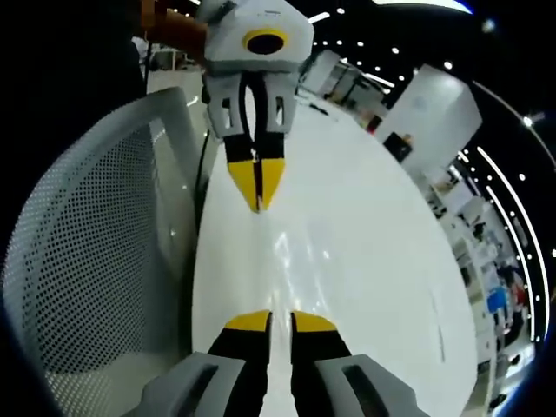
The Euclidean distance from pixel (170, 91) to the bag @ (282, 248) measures 0.28 meters.
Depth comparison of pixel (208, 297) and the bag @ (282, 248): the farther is the bag @ (282, 248).
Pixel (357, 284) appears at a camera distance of 0.29 meters.
